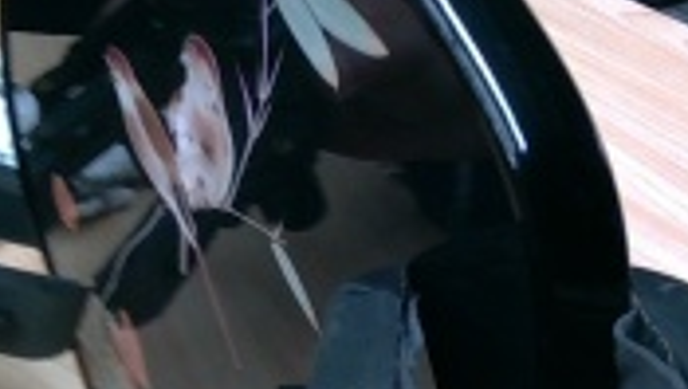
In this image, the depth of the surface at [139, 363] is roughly 8in.
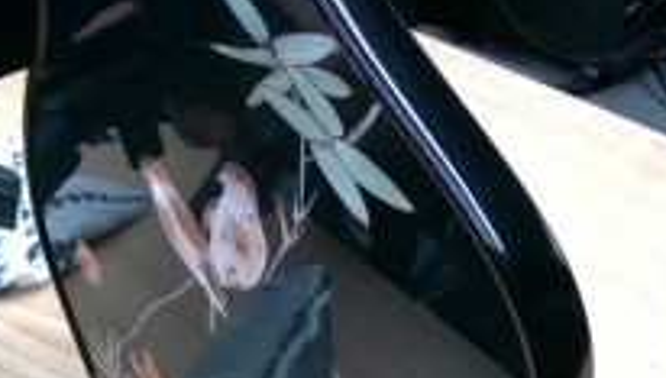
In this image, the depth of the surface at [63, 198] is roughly 9in.
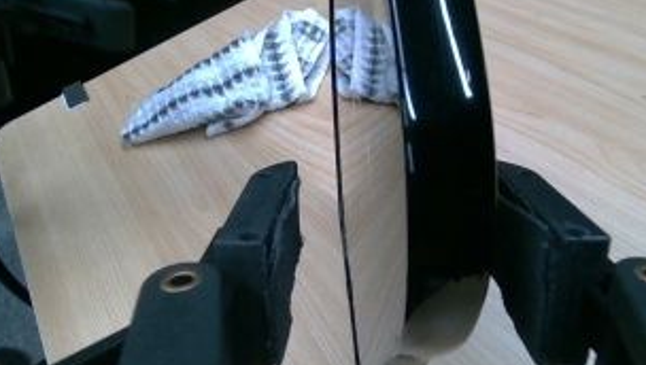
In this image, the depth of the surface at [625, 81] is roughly 13in.
